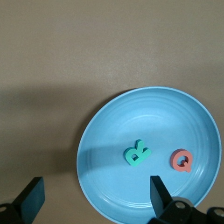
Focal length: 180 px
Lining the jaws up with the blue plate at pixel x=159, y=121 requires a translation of 82 millimeters to the right and 37 millimeters up.
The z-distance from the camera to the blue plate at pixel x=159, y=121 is 251 millimeters.
